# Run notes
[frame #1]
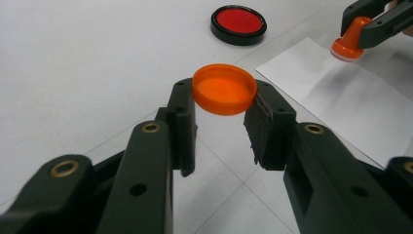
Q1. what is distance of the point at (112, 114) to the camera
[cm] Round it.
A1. 18cm

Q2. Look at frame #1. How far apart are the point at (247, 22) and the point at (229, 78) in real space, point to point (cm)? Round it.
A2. 17cm

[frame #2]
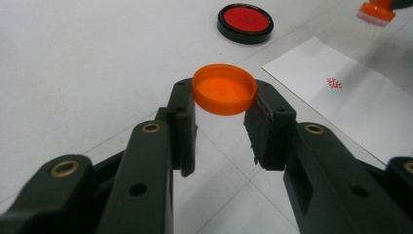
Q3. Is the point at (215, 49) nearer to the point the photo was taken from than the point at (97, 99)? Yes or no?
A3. No

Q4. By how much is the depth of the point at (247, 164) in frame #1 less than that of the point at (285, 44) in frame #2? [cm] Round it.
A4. 9cm

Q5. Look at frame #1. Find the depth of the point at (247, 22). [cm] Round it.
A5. 26cm

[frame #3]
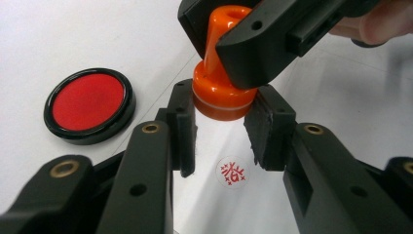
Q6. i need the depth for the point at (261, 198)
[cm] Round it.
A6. 14cm

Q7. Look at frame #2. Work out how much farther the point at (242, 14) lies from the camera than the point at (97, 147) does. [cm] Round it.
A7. 11cm

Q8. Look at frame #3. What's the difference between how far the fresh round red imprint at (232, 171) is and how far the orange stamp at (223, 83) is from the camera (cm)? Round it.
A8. 7cm

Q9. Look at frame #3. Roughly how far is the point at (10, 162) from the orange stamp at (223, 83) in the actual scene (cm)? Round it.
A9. 17cm

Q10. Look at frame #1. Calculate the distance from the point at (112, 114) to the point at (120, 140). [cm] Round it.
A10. 3cm

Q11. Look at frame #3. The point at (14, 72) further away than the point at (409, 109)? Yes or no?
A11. Yes

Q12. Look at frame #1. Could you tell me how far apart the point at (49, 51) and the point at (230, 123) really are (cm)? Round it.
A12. 20cm

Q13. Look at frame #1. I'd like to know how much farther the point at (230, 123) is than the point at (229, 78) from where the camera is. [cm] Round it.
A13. 7cm

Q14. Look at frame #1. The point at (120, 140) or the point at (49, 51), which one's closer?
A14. The point at (120, 140)

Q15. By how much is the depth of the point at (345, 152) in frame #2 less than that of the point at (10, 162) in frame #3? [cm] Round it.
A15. 9cm

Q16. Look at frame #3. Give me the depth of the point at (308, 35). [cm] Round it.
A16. 6cm

